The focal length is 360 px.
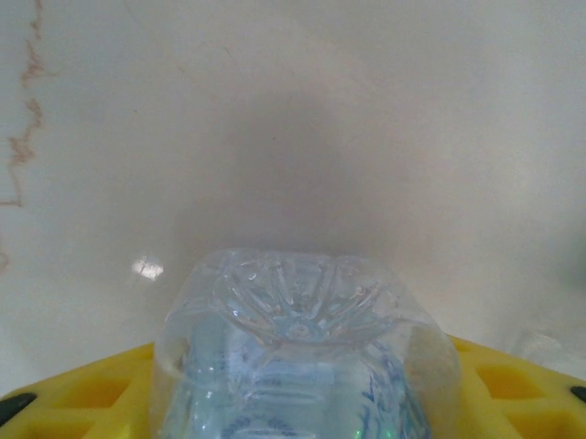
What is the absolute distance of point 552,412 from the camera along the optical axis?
2.25 inches

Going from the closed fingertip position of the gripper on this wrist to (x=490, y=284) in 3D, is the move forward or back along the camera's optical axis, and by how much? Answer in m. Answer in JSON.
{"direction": "forward", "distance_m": 0.024}

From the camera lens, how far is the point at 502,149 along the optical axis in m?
0.11

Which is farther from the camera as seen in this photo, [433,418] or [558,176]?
[558,176]

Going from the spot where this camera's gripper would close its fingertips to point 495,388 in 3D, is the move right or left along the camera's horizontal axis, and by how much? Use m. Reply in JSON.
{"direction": "right", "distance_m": 0.039}

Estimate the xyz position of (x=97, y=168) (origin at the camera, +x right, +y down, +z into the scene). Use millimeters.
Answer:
(-56, -14, 102)

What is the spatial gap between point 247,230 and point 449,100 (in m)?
0.07

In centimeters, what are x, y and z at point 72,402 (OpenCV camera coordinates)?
(-4.1, 3.4, 6.6)

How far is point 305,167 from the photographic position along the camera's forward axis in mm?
105

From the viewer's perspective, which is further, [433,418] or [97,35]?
[97,35]

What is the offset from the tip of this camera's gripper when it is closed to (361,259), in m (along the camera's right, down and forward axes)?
(0.019, -0.022, 0.018)

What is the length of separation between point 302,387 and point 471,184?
0.264ft

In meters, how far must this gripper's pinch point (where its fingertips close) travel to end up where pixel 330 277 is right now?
0.02

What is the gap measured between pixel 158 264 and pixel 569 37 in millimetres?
136

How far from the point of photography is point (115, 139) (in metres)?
0.10

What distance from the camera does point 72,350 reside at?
114 mm

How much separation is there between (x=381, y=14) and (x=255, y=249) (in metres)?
0.07

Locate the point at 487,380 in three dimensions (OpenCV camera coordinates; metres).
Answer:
(0.038, 0.032, 0.070)

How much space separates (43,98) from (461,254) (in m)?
0.13

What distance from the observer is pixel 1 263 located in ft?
0.35

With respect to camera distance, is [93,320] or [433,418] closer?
[433,418]

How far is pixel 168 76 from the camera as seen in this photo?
0.10 meters

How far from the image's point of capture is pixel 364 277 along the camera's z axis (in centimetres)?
10.8

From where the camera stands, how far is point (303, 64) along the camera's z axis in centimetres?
9.9

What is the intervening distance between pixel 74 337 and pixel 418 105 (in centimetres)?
12.7
